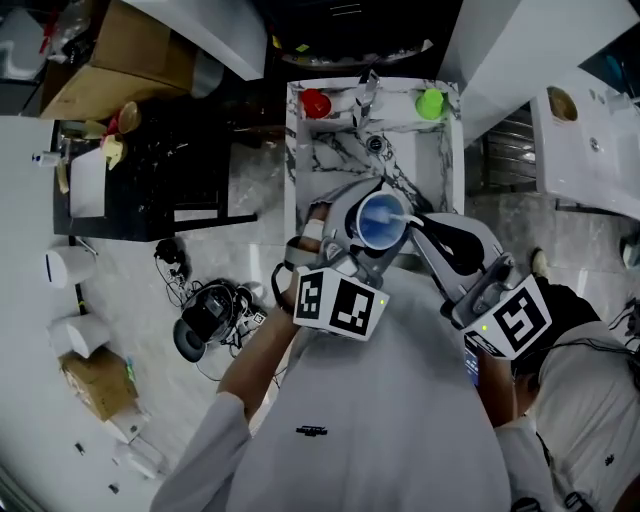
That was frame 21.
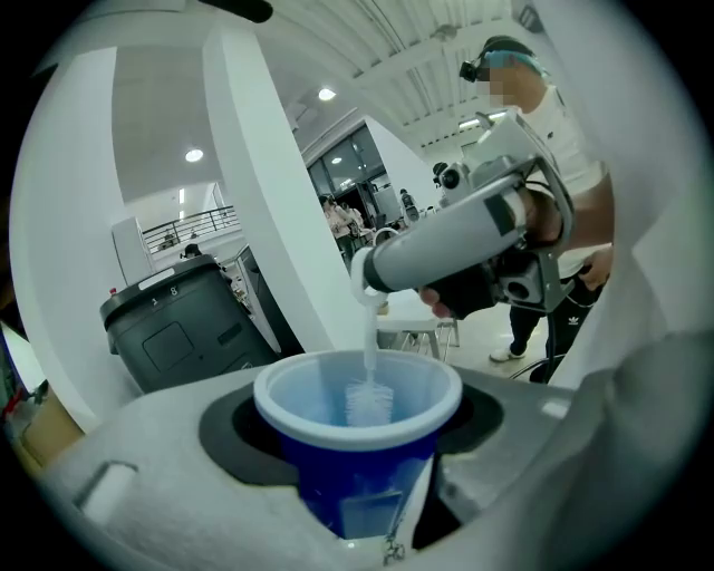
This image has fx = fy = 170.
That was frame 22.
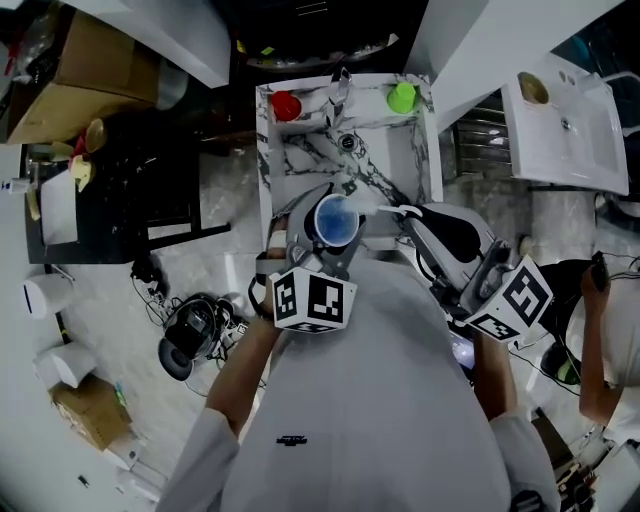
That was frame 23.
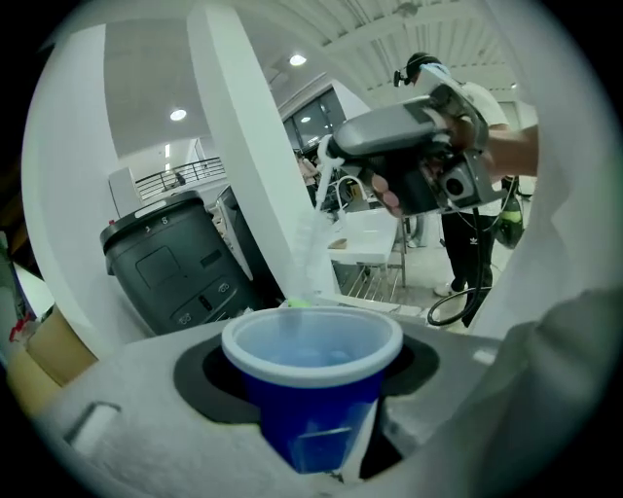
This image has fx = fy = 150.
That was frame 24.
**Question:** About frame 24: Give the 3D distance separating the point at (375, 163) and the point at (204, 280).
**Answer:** roughly 75.8 cm

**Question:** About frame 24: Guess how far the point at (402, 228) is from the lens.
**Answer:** I'd say 110.4 cm.

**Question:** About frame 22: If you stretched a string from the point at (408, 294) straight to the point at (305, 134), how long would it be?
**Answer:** About 597.4 cm.

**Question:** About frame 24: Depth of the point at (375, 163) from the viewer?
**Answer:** About 11.3 cm.

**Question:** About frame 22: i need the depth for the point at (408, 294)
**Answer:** 85.5 cm from the camera.

